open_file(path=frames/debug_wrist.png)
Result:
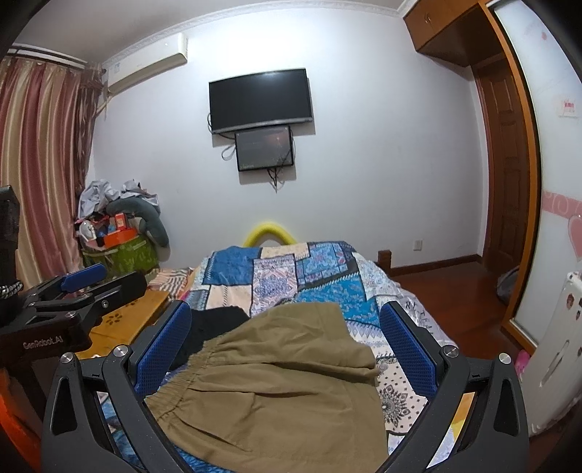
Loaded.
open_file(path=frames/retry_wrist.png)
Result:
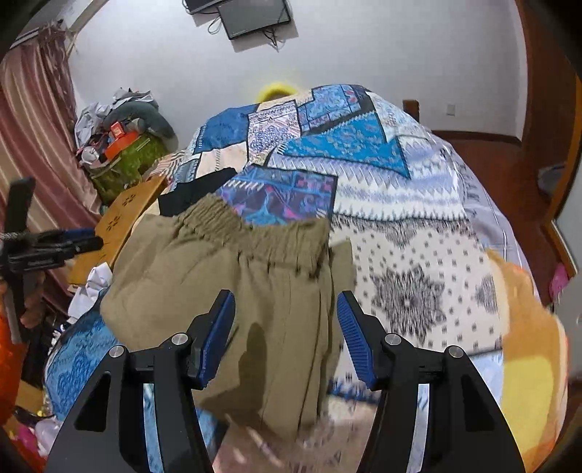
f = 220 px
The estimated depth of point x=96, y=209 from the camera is 1.3 m.
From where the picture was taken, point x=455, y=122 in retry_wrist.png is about 1.2 m away.
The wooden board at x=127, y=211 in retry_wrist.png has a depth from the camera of 0.7 m.
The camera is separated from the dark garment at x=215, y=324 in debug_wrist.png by 0.6 m.
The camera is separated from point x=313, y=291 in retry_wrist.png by 0.2 m.
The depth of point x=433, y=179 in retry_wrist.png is 0.3 m.
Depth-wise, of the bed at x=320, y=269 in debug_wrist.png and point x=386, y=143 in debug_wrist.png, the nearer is the bed at x=320, y=269 in debug_wrist.png.
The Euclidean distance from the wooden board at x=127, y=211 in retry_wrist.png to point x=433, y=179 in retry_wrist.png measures 0.9 m.
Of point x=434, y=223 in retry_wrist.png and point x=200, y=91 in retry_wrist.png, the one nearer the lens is point x=434, y=223 in retry_wrist.png.
